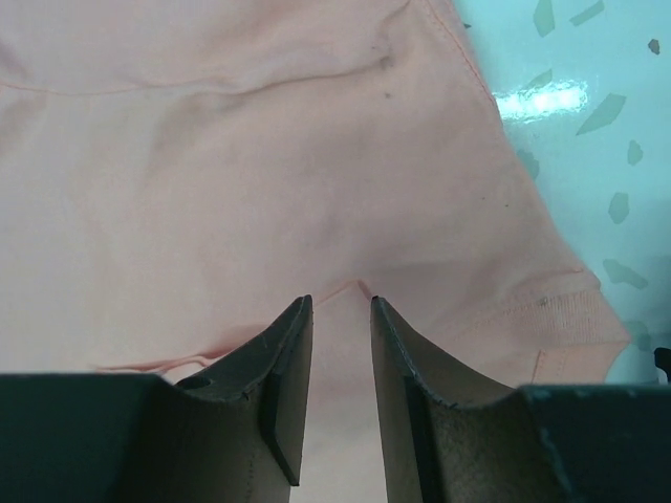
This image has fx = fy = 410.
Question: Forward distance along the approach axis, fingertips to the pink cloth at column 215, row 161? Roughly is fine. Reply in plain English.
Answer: The remaining forward travel before the fingers are even with the pink cloth at column 215, row 161 is 7 centimeters.

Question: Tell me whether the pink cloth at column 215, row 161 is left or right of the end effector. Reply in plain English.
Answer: The pink cloth at column 215, row 161 lies to the gripper's left.

